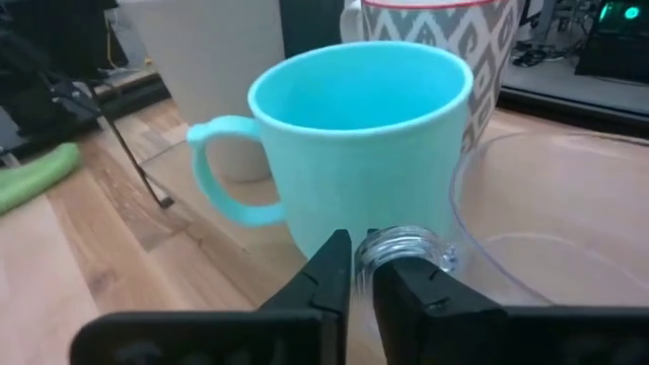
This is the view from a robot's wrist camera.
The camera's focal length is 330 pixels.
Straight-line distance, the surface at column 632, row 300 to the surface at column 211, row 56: 252 millimetres.
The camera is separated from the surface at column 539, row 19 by 2653 millimetres.
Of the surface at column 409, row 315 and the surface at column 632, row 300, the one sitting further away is the surface at column 632, row 300.
